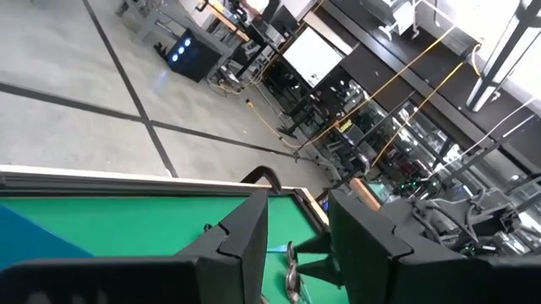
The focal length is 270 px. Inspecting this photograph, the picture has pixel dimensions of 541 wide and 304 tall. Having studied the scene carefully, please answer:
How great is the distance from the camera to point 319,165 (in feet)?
15.504

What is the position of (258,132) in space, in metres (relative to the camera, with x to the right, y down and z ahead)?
(-0.204, -0.304, 3.704)

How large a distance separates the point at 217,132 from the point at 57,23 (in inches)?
59.19

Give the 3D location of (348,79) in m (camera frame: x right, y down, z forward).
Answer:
(1.346, -1.340, 4.887)

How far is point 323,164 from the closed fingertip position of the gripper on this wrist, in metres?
4.639

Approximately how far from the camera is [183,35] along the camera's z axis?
2990 mm

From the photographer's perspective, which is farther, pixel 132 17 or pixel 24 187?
pixel 132 17

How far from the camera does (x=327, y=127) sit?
151.71 inches

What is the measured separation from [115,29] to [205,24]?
0.982 metres

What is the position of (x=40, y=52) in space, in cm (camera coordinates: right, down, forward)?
(-144.8, -63.5, 168.8)

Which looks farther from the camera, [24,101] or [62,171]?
[24,101]

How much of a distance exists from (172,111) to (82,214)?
222.7 centimetres

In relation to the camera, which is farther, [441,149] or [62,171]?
[441,149]

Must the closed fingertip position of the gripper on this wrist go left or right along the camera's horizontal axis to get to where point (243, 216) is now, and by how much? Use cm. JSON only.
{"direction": "left", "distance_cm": 1.9}

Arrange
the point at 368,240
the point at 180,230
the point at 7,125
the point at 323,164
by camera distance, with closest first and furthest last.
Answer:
the point at 368,240 → the point at 180,230 → the point at 7,125 → the point at 323,164

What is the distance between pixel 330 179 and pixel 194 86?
8.620 ft

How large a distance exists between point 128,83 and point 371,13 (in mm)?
4316

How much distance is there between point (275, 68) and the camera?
546.7cm

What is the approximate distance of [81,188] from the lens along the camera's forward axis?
0.343 metres

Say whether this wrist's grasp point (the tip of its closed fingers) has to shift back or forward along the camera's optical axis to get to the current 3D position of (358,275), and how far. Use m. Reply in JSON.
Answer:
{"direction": "back", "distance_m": 0.032}

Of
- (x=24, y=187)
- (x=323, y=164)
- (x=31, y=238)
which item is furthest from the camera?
(x=323, y=164)

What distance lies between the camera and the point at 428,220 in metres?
0.397

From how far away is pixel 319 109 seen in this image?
12.728 ft

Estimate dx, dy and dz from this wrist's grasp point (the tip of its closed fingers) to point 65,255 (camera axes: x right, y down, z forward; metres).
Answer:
(-0.197, 0.072, 0.134)

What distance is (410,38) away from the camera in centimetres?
455.4

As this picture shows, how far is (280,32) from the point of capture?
365.6 centimetres

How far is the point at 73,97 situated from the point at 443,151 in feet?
15.264
